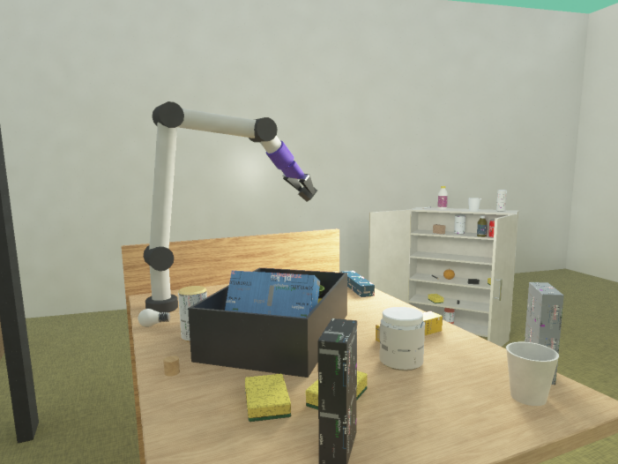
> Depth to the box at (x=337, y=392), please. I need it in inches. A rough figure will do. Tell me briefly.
Looks like 22 in.
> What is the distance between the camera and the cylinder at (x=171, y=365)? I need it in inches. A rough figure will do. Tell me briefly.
Estimated at 34 in.
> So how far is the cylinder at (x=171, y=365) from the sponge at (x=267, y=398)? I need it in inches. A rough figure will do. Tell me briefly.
Roughly 10 in.
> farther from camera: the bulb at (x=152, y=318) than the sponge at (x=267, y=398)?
yes
